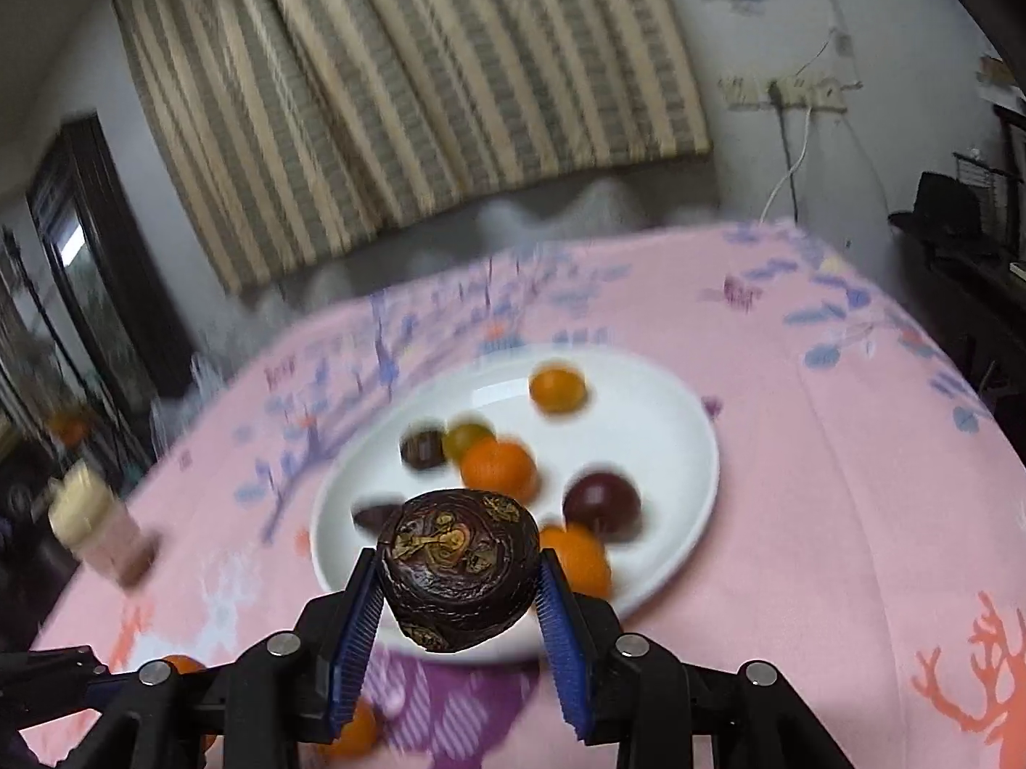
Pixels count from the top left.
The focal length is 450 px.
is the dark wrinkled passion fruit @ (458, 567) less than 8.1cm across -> Yes
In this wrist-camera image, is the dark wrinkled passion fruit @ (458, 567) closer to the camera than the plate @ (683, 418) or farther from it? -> Closer
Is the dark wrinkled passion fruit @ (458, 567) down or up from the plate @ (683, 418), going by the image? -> Down
